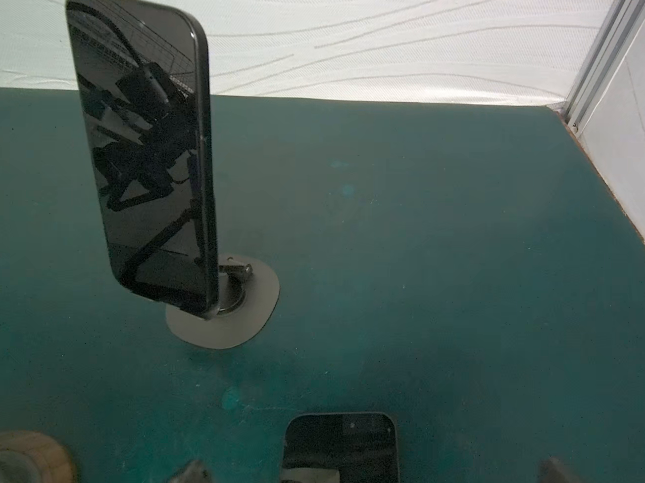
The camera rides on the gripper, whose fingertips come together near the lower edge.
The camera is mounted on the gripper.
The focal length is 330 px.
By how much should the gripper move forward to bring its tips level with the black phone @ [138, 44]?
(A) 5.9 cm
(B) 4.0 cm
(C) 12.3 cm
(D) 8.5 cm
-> (C) 12.3 cm
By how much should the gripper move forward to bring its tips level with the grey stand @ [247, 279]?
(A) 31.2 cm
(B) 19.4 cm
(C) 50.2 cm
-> (B) 19.4 cm
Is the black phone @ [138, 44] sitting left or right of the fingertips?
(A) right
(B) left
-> (B) left
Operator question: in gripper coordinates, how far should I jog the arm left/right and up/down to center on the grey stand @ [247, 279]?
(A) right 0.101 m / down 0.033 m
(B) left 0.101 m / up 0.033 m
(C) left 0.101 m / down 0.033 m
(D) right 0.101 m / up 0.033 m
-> (C) left 0.101 m / down 0.033 m
